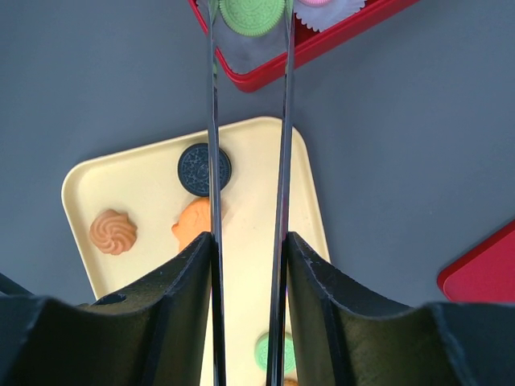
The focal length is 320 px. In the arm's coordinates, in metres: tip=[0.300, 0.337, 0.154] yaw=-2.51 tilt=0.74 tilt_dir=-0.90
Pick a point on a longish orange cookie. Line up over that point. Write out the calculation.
Longish orange cookie: pixel (194, 221)
Spot straight below the gripper: (257, 198)
Error right in the image ≈ -0.054 m
Error up in the image ≈ -0.019 m
Image right, in the arm's axes = (cos(yaw), sin(yaw)) = (cos(-2.51), sin(-2.51)) = (-0.807, -0.590)
Image up, in the arm's axes = (-sin(yaw), cos(yaw)) = (0.590, -0.807)
Move = error right * image right + error up * image up = -0.054 * (-0.807, -0.590) + (-0.019) * (0.590, -0.807) = (0.032, 0.047) m
Target = tip + move = (0.300, 0.337) + (0.032, 0.047) = (0.332, 0.384) m
Distance to move = sqrt(0.032^2 + 0.047^2) = 0.057 m
Lined up before the move (within 0.02 m)? 0.057 >= 0.02, so no
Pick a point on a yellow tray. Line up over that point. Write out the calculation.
Yellow tray: pixel (134, 181)
Spot straight below the gripper: (257, 198)
Error right in the image ≈ -0.110 m
Error up in the image ≈ 0.014 m
Image right, in the arm's axes = (cos(yaw), sin(yaw)) = (cos(-2.51), sin(-2.51)) = (-0.807, -0.590)
Image up, in the arm's axes = (-sin(yaw), cos(yaw)) = (0.590, -0.807)
Move = error right * image right + error up * image up = -0.110 * (-0.807, -0.590) + 0.014 * (0.590, -0.807) = (0.097, 0.054) m
Target = tip + move = (0.300, 0.337) + (0.097, 0.054) = (0.397, 0.391) m
Distance to move = sqrt(0.097^2 + 0.054^2) = 0.111 m
Lined up before the move (within 0.02 m)? 0.111 >= 0.02, so no
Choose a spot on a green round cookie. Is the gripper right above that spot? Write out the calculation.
Green round cookie: pixel (251, 18)
Spot straight below the gripper: (257, 198)
Error right in the image ≈ 0.000 m
Error up in the image ≈ 0.107 m
Image right, in the arm's axes = (cos(yaw), sin(yaw)) = (cos(-2.51), sin(-2.51)) = (-0.807, -0.590)
Image up, in the arm's axes = (-sin(yaw), cos(yaw)) = (0.590, -0.807)
Move = error right * image right + error up * image up = 0.000 * (-0.807, -0.590) + 0.107 * (0.590, -0.807) = (0.063, -0.086) m
Target = tip + move = (0.300, 0.337) + (0.063, -0.086) = (0.363, 0.251) m
Distance to move = sqrt(0.063^2 + (-0.086)^2) = 0.107 m
Lined up (within 0.02 m)? 0.107 >= 0.02, so no
